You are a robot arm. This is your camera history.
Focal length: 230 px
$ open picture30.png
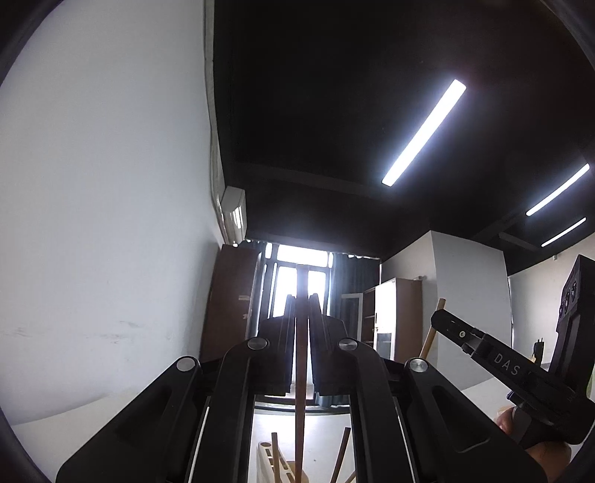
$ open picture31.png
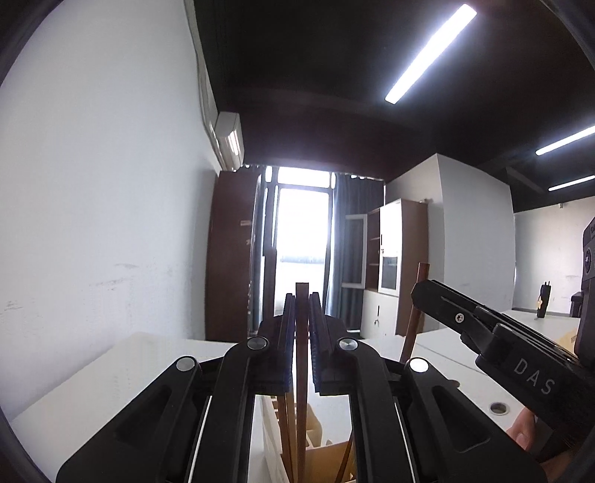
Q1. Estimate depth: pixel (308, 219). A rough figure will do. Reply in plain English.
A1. It's about 3.1 meters away.

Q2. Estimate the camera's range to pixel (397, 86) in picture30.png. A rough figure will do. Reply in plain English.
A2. It's 1.2 meters away.

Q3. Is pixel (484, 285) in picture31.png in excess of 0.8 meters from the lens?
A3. yes

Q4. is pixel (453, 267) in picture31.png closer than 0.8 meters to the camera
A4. no

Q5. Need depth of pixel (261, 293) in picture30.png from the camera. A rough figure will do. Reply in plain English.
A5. That's 3.0 meters.

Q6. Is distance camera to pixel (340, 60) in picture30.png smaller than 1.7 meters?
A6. yes

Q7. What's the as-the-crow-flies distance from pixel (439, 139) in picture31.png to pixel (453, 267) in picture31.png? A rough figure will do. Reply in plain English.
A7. 1.5 meters or so.

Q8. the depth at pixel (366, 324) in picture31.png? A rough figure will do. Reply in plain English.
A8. 2.5 meters, roughly.

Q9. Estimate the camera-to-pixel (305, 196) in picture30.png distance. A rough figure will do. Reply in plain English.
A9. Around 2.6 meters.

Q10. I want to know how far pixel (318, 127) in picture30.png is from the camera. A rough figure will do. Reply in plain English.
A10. Roughly 1.8 meters.

